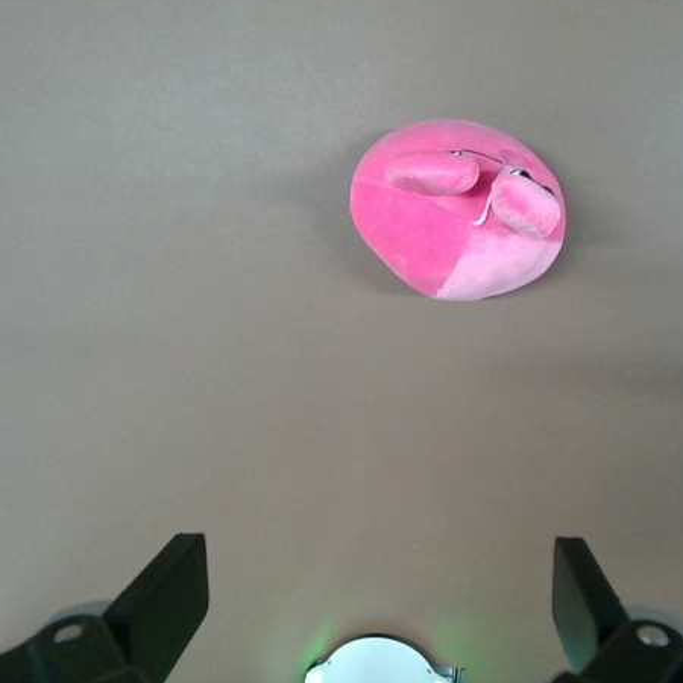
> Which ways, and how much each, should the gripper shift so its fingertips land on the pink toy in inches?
Right 1.6 inches; up 5.7 inches; forward 11.0 inches.
